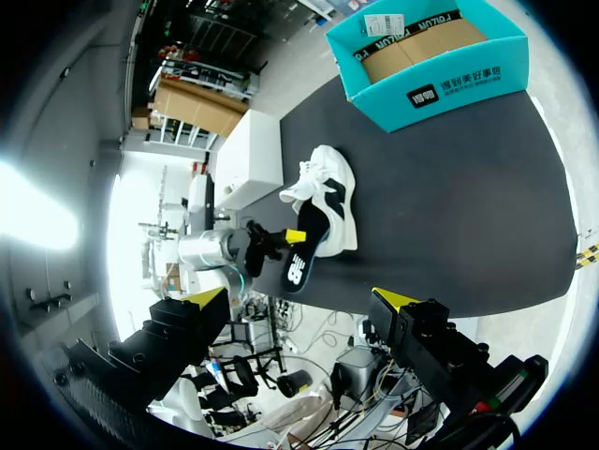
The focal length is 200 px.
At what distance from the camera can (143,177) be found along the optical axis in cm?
359.0

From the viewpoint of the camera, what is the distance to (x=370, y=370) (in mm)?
831

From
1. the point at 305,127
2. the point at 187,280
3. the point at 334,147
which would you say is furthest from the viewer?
the point at 187,280

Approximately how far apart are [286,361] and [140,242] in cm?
193.7

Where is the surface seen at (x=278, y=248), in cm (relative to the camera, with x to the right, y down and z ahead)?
(-5.3, 6.4, 45.8)

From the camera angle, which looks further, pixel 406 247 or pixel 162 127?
pixel 162 127

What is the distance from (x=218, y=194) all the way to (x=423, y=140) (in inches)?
33.78

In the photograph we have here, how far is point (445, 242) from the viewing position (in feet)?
0.979

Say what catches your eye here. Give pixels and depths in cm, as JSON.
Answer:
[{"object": "insole", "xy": [298, 266], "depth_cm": 37.8}, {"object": "shoe", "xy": [323, 187], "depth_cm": 43.9}, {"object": "shoebox", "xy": [430, 75], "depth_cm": 20.1}]

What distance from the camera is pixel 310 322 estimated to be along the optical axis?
161.2 centimetres

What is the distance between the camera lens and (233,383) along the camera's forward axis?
5.478ft

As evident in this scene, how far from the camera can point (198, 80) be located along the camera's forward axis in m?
2.353

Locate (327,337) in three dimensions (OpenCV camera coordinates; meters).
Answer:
(0.218, 0.978, 1.448)

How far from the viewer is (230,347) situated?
2056mm

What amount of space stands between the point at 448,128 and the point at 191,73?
362.6cm

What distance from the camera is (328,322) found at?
1.458 metres

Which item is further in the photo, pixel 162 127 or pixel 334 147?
pixel 162 127

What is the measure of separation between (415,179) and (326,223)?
213mm
